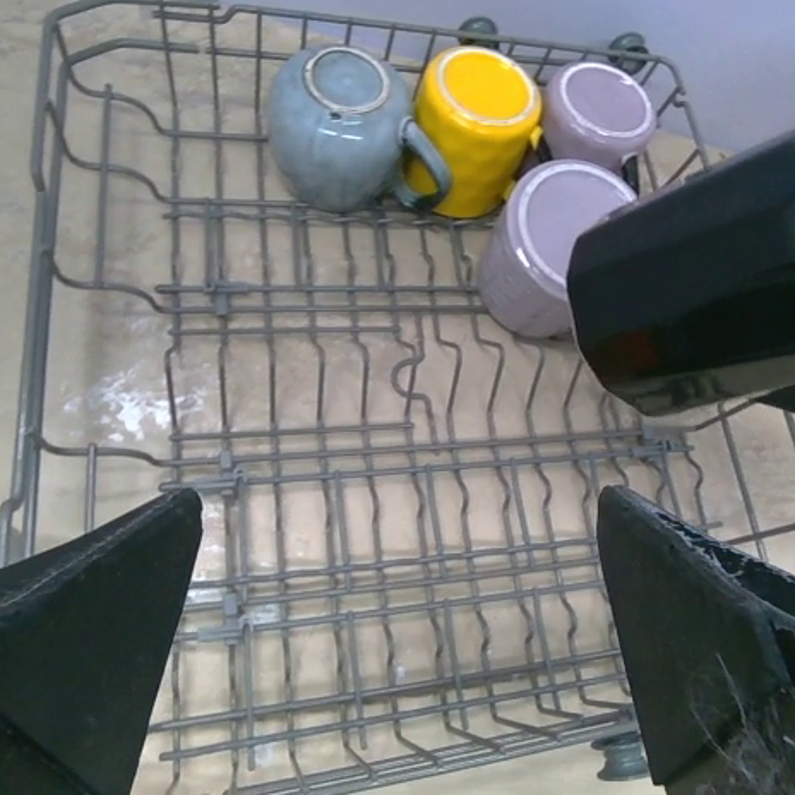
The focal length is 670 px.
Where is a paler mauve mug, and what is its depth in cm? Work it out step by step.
Location: (547, 247)
Opposite edges: (507, 329), (588, 163)
Apparent span = √((588 - 507)² + (329 - 163)²) = 185 px
Actual span ≈ 12.2 cm
Distance = focal length · actual span / apparent span = 670 · 12.2 / 185 = 44.2 cm
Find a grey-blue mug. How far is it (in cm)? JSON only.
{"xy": [333, 124], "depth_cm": 40.3}
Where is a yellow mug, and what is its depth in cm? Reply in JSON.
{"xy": [478, 110], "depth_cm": 43.1}
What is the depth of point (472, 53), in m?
0.449
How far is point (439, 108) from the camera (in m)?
0.427
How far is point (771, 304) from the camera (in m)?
0.195
